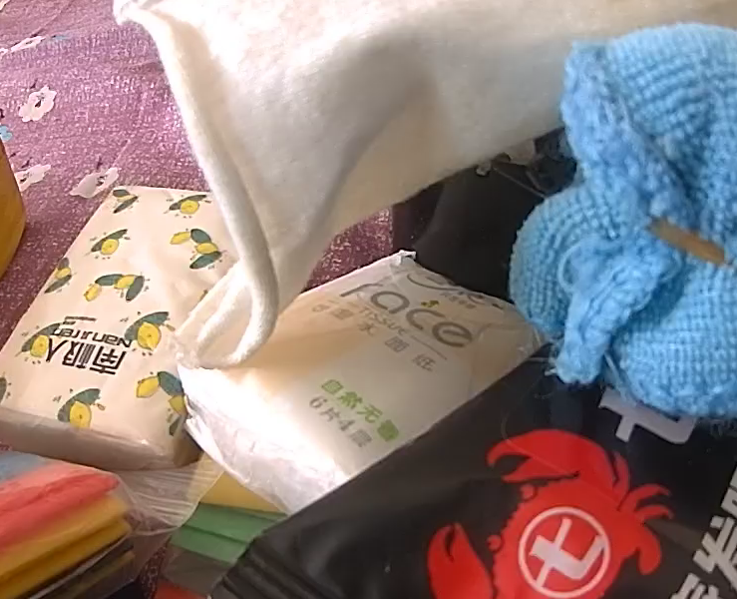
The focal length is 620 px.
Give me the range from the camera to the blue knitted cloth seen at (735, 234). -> approx. 55mm
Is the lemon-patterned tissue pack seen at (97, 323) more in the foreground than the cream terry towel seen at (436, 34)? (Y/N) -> N
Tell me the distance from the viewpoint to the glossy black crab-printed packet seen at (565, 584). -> approx. 58mm
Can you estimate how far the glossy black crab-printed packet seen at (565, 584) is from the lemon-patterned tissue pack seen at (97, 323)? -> approx. 105mm
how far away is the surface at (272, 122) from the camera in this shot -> approx. 69mm
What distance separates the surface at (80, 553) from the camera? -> approx. 79mm
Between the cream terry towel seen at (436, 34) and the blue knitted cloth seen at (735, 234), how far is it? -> approx. 40mm
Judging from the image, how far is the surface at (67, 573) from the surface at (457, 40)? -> approx. 90mm
